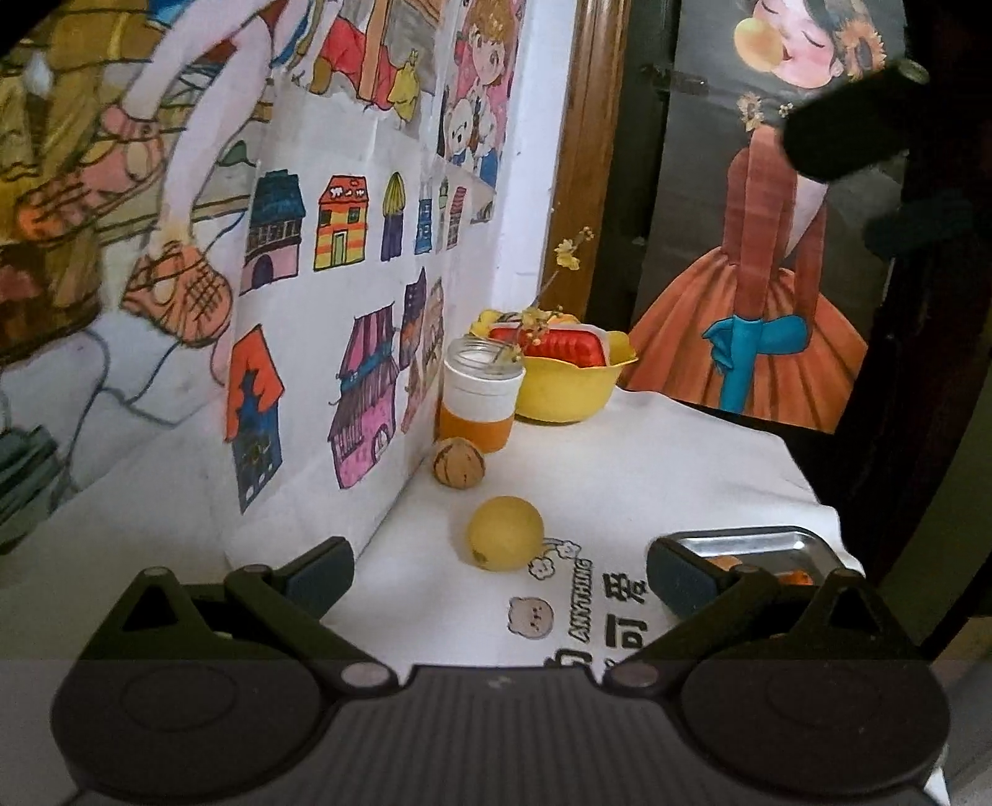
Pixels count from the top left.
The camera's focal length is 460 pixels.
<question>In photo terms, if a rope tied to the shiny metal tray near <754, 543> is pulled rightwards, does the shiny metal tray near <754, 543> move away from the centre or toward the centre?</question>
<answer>away from the centre</answer>
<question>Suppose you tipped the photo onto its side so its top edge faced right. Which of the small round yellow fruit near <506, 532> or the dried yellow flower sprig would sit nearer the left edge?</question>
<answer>the small round yellow fruit</answer>
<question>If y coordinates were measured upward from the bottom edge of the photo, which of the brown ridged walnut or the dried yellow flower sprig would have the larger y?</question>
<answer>the dried yellow flower sprig</answer>
